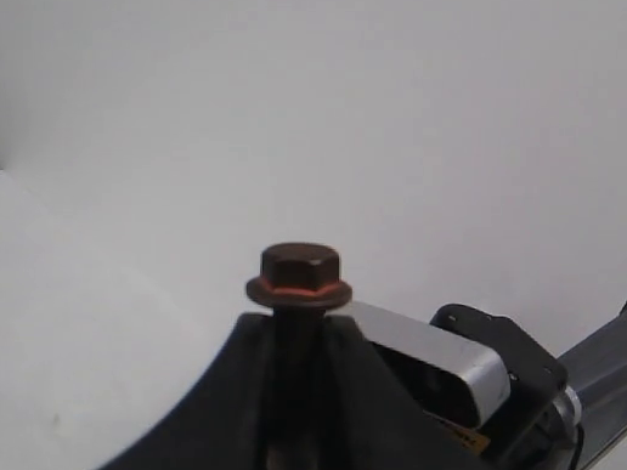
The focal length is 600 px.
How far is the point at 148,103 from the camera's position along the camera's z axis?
75.8cm

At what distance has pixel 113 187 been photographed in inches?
31.58

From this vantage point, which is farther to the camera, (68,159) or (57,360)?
(68,159)

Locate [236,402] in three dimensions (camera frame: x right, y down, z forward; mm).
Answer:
(-11, 23, 84)

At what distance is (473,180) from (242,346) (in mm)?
600

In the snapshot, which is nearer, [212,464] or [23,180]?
[212,464]

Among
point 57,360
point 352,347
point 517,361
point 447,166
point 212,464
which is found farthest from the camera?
point 447,166

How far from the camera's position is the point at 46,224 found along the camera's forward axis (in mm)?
791

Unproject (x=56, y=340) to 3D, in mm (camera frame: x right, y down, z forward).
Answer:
(-260, 107, 608)

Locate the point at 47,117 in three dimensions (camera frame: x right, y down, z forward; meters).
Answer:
(-0.362, -0.161, 0.801)

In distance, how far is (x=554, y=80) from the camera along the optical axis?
614mm

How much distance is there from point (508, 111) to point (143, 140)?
448 millimetres

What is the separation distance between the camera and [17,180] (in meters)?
0.833

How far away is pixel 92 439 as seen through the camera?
53.0 centimetres

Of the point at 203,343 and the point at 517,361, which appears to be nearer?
the point at 517,361

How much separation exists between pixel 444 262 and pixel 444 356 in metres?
0.494

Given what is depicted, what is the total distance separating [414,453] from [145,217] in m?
0.766

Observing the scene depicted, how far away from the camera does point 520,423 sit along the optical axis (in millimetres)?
257

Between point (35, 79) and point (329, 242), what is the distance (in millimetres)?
456

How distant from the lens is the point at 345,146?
0.697 metres

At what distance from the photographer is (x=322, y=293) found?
0.376 ft

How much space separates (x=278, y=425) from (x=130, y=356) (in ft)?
1.923

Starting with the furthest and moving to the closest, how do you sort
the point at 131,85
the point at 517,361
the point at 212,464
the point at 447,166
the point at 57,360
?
the point at 131,85 > the point at 447,166 > the point at 57,360 > the point at 517,361 > the point at 212,464
